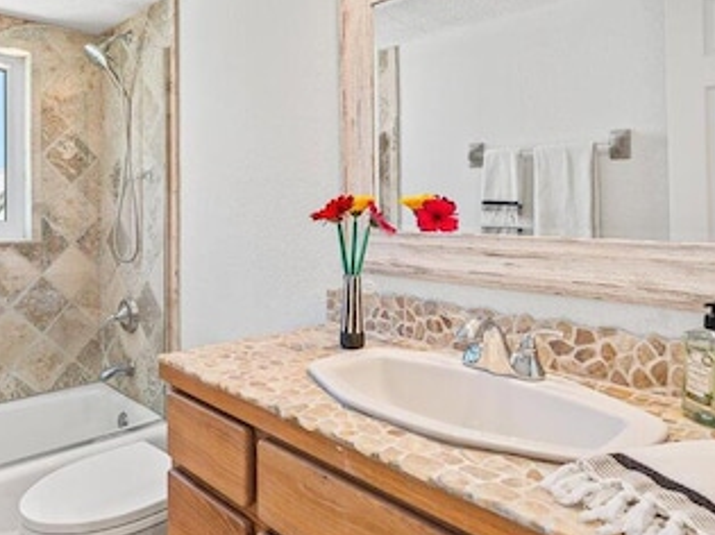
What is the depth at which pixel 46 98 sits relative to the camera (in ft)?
7.95

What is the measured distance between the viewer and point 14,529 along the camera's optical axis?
1900mm

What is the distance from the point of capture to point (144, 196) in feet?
8.03

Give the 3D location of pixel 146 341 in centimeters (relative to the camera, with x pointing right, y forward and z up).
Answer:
(-98, 245, -33)

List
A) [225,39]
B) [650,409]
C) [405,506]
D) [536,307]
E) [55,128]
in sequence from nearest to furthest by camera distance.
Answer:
[405,506], [650,409], [536,307], [225,39], [55,128]

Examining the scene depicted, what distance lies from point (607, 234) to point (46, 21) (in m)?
2.60

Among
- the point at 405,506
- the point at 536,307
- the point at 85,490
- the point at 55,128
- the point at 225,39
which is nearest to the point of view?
the point at 405,506

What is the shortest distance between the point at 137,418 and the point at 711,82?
2276mm

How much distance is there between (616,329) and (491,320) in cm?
23

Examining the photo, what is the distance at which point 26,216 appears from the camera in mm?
2426

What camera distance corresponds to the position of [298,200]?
1779 mm

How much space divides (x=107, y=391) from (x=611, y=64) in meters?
2.35

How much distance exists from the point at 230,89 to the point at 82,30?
1.23m

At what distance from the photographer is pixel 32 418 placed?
2.31m

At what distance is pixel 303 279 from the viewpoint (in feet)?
5.85

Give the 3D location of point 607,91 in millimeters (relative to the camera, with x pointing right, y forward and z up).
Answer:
(481, 1217, 363)

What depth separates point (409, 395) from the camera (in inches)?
52.7

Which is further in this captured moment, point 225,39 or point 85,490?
point 225,39

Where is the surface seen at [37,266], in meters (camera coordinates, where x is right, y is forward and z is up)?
(-1.56, 2.46, 0.00)

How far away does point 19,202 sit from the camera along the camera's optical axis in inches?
95.0

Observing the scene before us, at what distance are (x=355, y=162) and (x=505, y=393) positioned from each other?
2.37 ft

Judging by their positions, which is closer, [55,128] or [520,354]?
[520,354]

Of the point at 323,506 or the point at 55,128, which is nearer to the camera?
the point at 323,506
